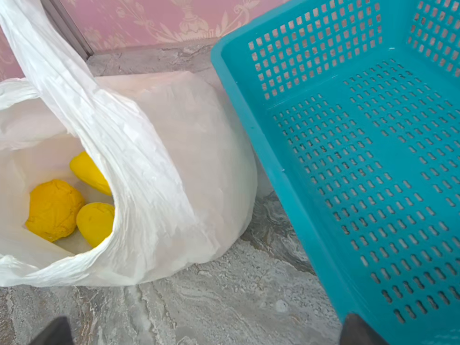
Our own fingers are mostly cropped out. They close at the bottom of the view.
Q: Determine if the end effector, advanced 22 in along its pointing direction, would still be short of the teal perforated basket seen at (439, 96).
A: no
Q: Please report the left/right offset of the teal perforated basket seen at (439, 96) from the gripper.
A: right by 0.267 m
